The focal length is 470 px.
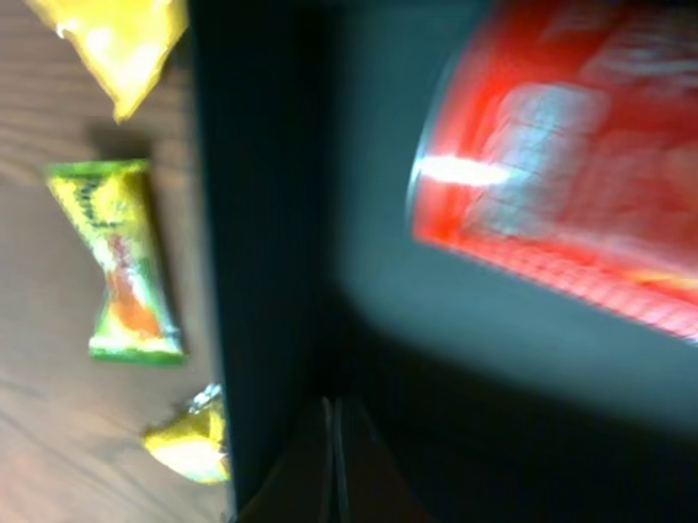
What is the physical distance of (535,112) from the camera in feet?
0.316

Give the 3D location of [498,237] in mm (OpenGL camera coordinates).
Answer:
(34, 6, -110)

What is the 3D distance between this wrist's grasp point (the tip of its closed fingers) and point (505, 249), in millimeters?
57

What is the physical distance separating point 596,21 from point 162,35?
0.153 metres

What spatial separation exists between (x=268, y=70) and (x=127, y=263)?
141 millimetres

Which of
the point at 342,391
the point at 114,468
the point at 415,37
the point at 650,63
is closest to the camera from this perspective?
the point at 650,63

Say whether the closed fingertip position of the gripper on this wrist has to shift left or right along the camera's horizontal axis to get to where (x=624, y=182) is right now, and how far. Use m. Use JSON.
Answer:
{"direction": "right", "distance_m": 0.057}

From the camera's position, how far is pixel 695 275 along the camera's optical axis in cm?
9.3

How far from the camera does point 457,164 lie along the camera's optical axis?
107 millimetres

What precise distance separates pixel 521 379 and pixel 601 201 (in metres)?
0.108

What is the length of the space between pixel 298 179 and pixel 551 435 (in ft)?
0.455

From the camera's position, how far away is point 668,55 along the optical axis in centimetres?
8.9

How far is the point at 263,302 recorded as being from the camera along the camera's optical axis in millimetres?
154

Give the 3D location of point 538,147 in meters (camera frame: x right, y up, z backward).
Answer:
(0.039, 0.023, -0.098)

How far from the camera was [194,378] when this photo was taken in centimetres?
27.8

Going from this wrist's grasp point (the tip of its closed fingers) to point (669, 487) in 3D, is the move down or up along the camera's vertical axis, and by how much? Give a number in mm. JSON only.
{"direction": "down", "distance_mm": 47}

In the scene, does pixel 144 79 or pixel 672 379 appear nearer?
pixel 672 379

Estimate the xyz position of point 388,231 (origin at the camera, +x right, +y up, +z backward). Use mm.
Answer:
(15, 12, -187)

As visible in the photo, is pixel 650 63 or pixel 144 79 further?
pixel 144 79

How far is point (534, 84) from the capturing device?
95 mm

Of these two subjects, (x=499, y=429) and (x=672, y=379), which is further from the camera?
(x=499, y=429)

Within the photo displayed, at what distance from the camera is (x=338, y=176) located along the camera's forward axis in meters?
0.186

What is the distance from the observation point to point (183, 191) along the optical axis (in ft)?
0.760

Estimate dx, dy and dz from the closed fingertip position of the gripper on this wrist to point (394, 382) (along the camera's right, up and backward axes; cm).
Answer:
(2.5, -2.0, -11.7)

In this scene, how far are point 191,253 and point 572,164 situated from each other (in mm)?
196

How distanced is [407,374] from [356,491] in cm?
14.9

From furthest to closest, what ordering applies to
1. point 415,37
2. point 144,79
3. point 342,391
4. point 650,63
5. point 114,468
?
point 114,468 > point 342,391 > point 144,79 > point 415,37 > point 650,63
